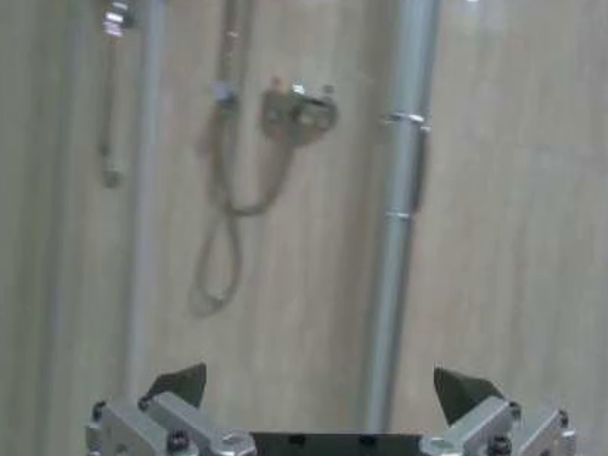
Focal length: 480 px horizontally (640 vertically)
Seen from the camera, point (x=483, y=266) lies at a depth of 54.7 inches.
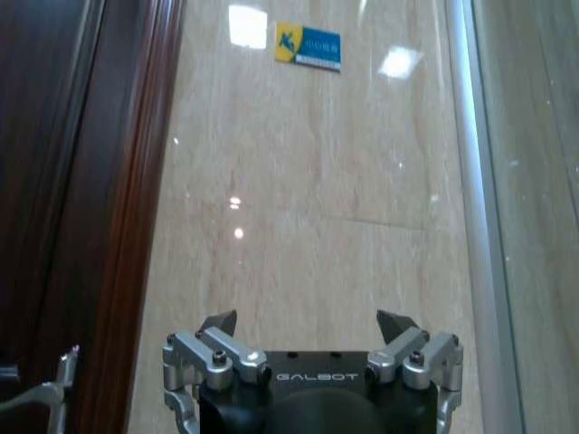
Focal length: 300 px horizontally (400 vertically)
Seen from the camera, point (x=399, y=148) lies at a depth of 20.8 inches.
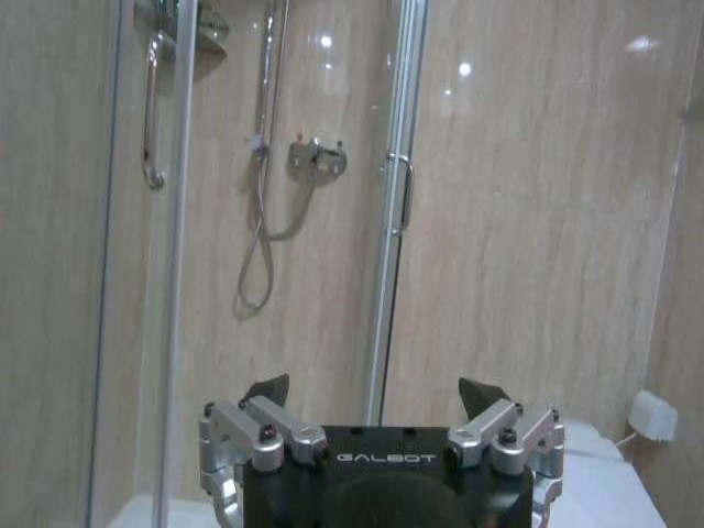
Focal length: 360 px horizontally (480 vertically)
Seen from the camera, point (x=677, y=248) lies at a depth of 54.6 inches.
